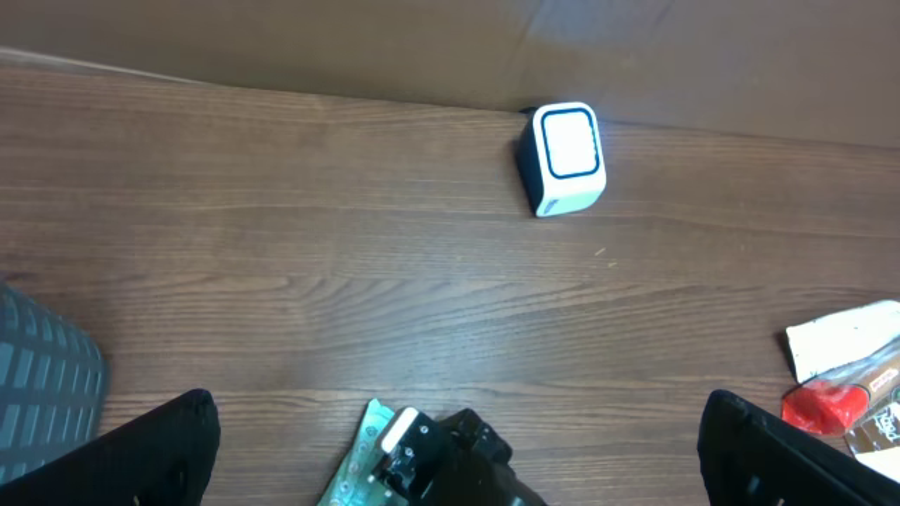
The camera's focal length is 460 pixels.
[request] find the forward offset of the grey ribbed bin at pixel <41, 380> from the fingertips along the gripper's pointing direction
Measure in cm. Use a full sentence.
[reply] Along the gripper's pointing direction, the grey ribbed bin at pixel <41, 380> lies ahead of the fingertips by 18.1 centimeters.
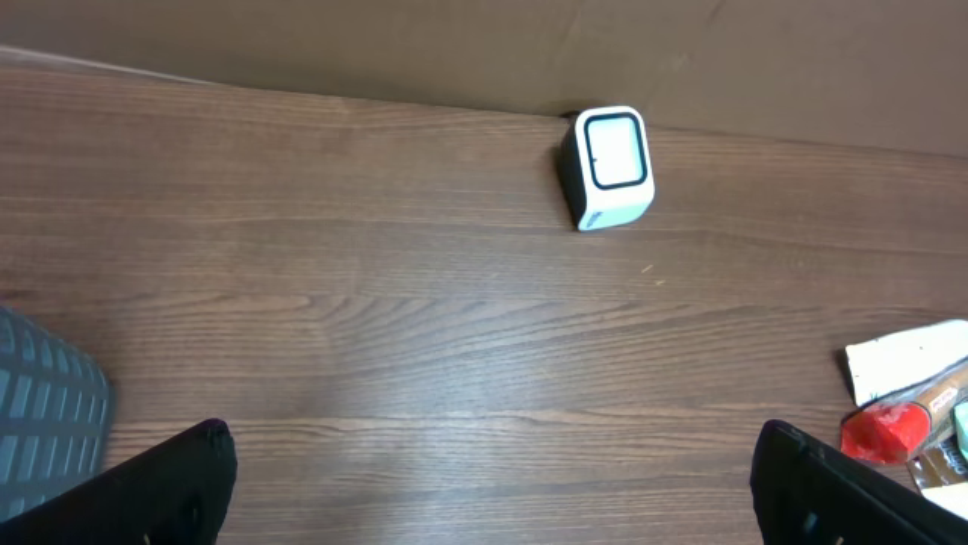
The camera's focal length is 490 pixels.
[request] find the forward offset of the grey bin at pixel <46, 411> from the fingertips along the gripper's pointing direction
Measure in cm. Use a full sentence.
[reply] Along the gripper's pointing direction, the grey bin at pixel <46, 411> lies ahead of the fingertips by 18.3 centimeters.
